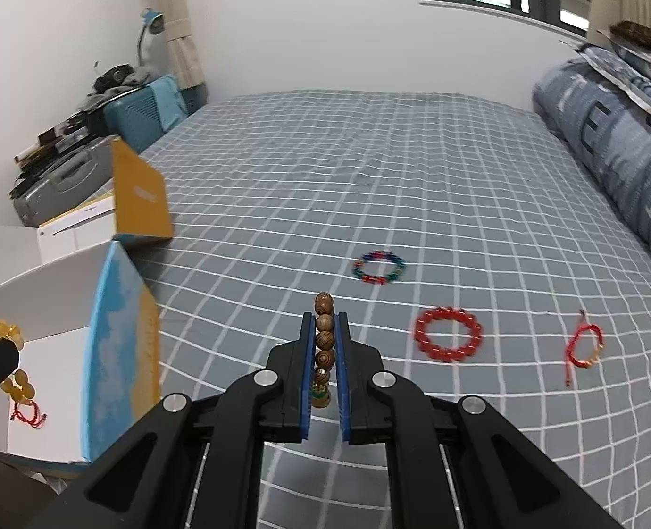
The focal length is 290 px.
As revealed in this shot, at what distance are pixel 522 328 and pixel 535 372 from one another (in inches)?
2.39

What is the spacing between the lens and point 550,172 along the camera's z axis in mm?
568

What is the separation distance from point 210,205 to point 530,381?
0.596 meters

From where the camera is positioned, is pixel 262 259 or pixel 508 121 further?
pixel 508 121

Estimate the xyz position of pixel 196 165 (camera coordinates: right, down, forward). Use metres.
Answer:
(-0.360, -0.270, 0.719)

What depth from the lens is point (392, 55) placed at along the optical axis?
33.59 inches

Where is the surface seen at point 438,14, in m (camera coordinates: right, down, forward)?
(0.406, -0.886, 0.686)

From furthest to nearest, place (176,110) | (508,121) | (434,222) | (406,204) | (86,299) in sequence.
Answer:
(176,110) > (508,121) > (406,204) > (434,222) > (86,299)

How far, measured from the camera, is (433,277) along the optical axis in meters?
0.357

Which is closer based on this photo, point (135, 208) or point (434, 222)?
point (135, 208)

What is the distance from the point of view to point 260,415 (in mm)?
69

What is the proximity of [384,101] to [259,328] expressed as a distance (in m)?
0.918

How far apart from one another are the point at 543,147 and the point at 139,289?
1.020m

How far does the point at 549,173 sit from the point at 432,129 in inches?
14.52

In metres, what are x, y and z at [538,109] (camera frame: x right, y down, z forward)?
(0.819, -0.583, 0.773)

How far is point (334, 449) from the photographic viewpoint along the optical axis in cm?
21.4

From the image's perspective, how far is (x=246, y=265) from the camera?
1.310 feet

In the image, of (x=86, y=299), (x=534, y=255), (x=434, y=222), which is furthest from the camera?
(x=434, y=222)

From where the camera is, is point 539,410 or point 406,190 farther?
point 406,190

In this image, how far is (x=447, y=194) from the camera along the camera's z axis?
0.523 meters

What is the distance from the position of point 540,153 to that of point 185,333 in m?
0.947

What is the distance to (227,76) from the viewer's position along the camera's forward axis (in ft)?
3.459

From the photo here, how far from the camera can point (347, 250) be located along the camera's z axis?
0.413 meters
